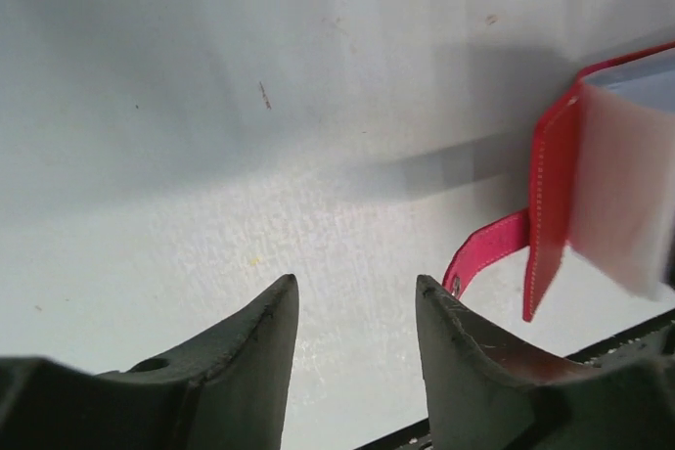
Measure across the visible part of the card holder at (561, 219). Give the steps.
Actual span ≈ 7.5 cm
Edges: (533, 138), (670, 223)
Apparent span = √((670 − 533)² + (223 − 138)²) = 161 px
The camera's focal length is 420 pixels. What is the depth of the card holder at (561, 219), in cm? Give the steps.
Depth = focal length × actual span / apparent span = 420 × 7.5 / 161 = 19.6 cm
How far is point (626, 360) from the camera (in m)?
0.356
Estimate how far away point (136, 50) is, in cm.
14.5
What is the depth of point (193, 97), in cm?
15.8
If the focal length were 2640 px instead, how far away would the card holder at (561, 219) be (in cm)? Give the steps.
Depth = focal length × actual span / apparent span = 2640 × 7.5 / 161 = 123.0 cm
